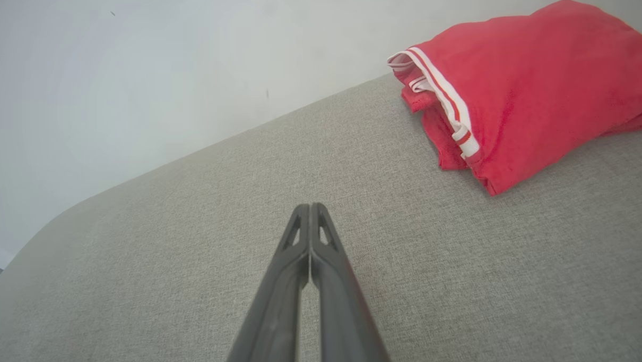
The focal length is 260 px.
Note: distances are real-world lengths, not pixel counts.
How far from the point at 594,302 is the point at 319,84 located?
52.3 cm

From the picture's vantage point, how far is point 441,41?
0.25 meters

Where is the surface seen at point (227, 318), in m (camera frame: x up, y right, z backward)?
(-0.098, -0.067, -0.178)

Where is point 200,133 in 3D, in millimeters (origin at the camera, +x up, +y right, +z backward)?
(107, -275, -602)

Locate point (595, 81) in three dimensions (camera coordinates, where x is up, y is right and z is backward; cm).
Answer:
(6.4, 17.5, -16.6)

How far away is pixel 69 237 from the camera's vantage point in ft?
1.20

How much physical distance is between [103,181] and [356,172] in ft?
2.38

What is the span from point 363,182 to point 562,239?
0.14 metres

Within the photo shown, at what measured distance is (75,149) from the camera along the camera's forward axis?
0.60 metres

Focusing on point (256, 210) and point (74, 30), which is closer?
point (256, 210)

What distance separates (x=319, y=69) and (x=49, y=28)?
49.9cm

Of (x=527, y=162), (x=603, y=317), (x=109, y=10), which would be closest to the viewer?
(x=603, y=317)

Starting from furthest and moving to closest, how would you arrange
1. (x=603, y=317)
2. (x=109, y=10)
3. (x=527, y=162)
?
(x=109, y=10) > (x=527, y=162) > (x=603, y=317)

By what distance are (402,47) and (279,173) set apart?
397 mm

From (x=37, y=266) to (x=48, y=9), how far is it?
1.450ft

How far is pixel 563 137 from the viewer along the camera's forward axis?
0.16m

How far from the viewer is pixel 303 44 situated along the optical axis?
510 millimetres

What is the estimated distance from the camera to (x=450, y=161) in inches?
7.92

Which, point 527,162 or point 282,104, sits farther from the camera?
point 282,104

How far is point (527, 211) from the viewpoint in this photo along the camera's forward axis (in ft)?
0.53

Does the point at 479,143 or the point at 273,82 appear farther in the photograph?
the point at 273,82

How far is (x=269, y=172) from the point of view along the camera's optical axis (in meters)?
0.29

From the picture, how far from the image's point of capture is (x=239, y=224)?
0.24m
